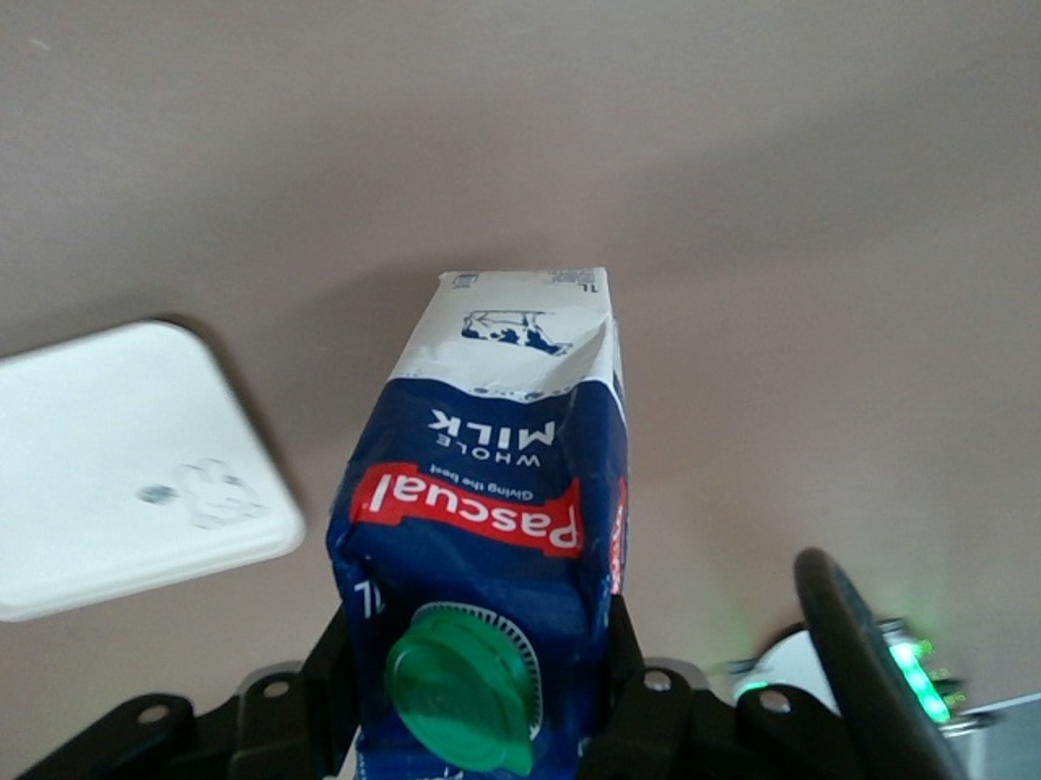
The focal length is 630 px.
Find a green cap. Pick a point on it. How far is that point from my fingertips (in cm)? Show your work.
Where the fingertips would meet: at (483, 621), depth ≈ 16.4 cm
Green cap: at (459, 684), depth ≈ 11.6 cm
Ahead = object depth − fingertip depth = 11.6 − 16.4 = -4.8 cm
Right of the fingertips ≈ -0.1 cm
Down from the fingertips ≈ -0.5 cm
Straight-line distance = √(ahead² + right² + down²) = √((-4.8)² + (-0.1)² + (-0.5)²) = 4.8 cm
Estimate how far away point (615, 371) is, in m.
0.21
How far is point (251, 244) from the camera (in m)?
0.42
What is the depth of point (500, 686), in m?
0.11
